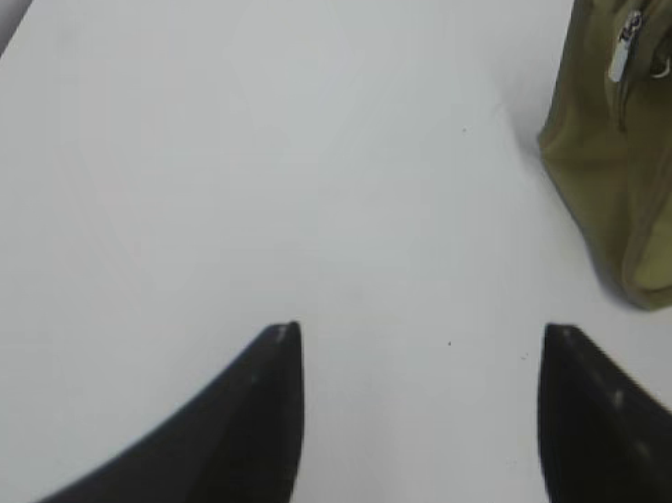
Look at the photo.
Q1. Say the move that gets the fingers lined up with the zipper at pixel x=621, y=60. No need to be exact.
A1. Right by 4 inches, up by 0 inches.

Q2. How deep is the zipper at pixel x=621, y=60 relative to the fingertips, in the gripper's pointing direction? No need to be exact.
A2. 10 inches.

